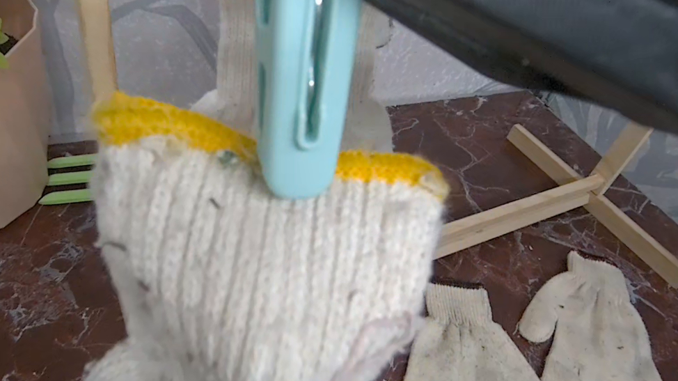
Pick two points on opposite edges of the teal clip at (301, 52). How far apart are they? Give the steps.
Physical span ≈ 1.6 cm
Endpoints: (257, 52), (354, 53)
Span in pixels = √((354 − 257)² + (53 − 52)²) = 97 px
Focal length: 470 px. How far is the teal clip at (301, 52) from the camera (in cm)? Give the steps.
Distance from the camera = focal length × physical span / span in pixels = 470 × 1.6 / 97 = 7.8 cm
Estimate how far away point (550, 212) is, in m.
0.598
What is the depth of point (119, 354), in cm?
9.5
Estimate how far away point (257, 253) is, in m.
0.086
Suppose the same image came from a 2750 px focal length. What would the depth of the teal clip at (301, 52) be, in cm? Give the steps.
Distance from the camera = focal length × physical span / span in pixels = 2750 × 1.6 / 97 = 45.4 cm
